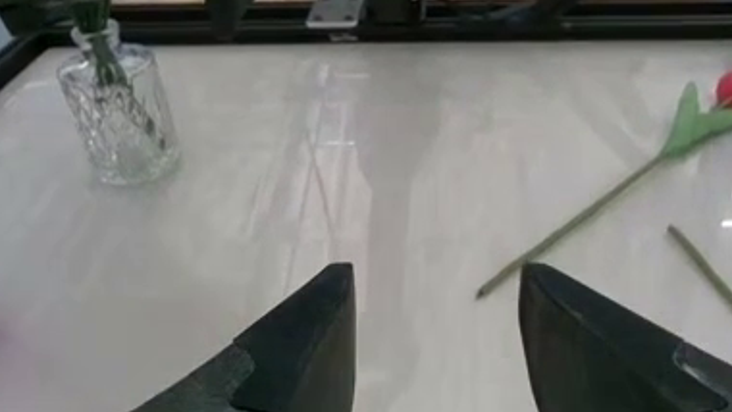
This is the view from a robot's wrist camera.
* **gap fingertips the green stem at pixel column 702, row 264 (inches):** 12.2
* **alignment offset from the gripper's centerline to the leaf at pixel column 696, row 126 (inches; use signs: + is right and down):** (8.9, 2.4)
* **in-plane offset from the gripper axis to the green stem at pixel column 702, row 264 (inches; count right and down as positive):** (6.9, 4.3)
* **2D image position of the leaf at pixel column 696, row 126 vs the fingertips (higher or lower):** higher
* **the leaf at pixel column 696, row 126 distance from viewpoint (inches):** 18.3
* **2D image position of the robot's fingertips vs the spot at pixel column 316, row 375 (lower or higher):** higher
